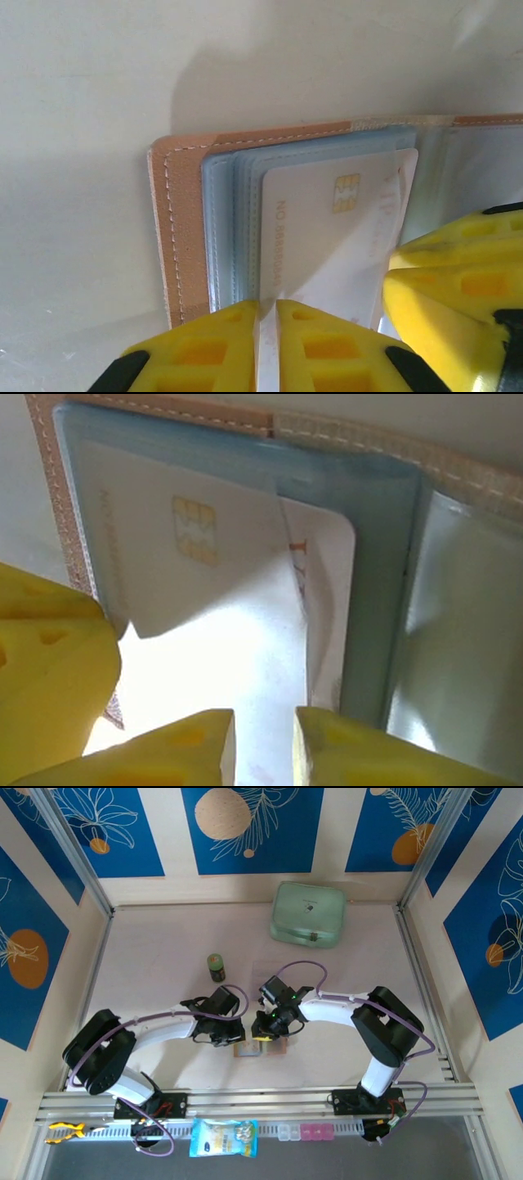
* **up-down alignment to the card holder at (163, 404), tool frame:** 51 mm up
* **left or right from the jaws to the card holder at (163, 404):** left
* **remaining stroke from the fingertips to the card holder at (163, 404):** 27 mm
